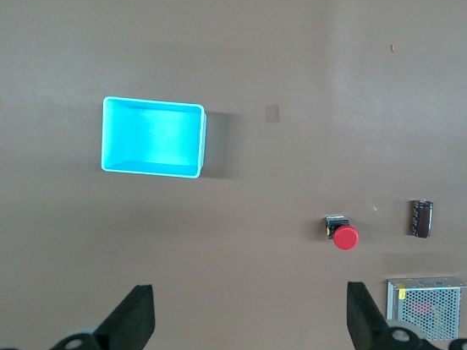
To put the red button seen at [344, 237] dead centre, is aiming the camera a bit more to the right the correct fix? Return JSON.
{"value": "yes"}
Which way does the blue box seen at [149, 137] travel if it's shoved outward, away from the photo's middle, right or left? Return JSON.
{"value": "left"}
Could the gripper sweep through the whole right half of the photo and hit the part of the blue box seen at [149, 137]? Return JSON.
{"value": "no"}
